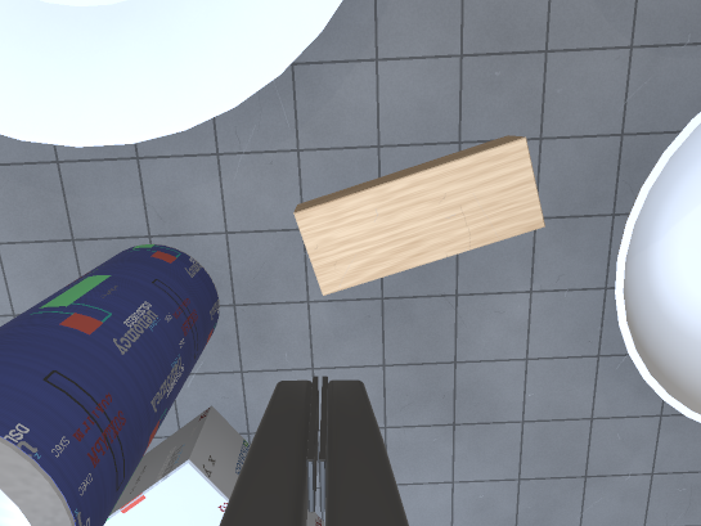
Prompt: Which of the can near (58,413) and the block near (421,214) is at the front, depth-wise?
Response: can

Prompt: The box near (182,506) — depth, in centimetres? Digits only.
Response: 20.0

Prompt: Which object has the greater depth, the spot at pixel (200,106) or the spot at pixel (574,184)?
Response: spot at pixel (574,184)

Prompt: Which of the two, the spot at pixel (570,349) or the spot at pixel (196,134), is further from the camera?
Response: spot at pixel (570,349)

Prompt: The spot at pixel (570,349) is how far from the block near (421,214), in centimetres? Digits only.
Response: 10.1

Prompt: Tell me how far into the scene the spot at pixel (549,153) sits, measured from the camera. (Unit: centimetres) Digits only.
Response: 20.7

